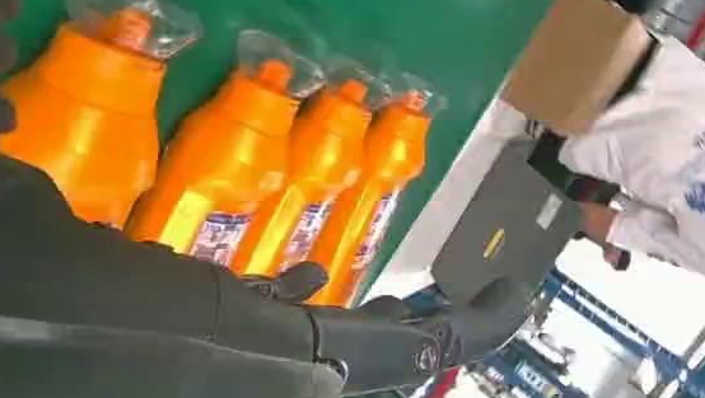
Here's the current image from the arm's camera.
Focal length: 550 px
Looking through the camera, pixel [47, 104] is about 9.5 inches away.
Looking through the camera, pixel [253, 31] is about 13.8 inches away.
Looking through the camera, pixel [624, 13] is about 28.9 inches away.
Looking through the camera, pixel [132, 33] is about 9.8 inches away.
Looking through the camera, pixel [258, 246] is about 17.5 inches away.
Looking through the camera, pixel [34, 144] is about 9.5 inches away.
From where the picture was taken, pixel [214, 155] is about 13.3 inches away.
